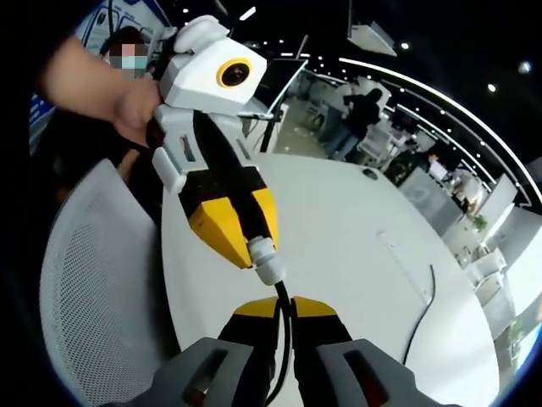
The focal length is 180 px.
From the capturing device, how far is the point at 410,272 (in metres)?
0.426

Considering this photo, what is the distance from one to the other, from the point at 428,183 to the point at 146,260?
4.356 feet

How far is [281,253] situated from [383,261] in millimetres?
299

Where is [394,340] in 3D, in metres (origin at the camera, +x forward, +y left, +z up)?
(0.249, -0.249, -0.280)

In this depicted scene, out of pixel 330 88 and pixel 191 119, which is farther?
pixel 330 88

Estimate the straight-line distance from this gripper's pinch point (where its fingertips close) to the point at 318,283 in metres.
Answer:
0.225

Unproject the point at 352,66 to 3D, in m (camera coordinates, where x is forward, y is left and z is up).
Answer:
(3.588, -2.124, 4.141)

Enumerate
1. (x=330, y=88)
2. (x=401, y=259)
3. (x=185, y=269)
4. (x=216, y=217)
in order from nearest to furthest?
(x=216, y=217)
(x=185, y=269)
(x=401, y=259)
(x=330, y=88)

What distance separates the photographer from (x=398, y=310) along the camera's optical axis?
1.022ft

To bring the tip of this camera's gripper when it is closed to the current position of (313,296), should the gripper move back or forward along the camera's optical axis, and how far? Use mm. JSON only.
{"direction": "forward", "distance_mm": 174}

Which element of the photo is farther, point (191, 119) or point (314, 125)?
point (314, 125)

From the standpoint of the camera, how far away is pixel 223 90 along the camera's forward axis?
0.115 metres

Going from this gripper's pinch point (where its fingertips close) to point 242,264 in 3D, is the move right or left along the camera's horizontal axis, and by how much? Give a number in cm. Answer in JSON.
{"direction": "left", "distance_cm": 2.7}

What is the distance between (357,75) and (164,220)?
579.6 centimetres

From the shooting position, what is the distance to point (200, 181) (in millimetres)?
99

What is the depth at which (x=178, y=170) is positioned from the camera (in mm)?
92

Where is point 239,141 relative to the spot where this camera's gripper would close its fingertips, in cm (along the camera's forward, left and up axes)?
(1.9, 3.8, 12.2)

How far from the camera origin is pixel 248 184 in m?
0.129

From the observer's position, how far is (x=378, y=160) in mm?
2503

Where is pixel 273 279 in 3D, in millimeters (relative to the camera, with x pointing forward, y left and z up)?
(106, 4, -43)

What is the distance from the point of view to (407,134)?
2700 millimetres

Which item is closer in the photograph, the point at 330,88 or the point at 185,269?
the point at 185,269

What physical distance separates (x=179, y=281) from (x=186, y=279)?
1.2cm

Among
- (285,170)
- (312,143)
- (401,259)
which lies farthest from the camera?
(312,143)

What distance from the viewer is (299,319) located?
0.075 meters

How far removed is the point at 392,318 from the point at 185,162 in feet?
1.521

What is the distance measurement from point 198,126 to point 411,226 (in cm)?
86.1
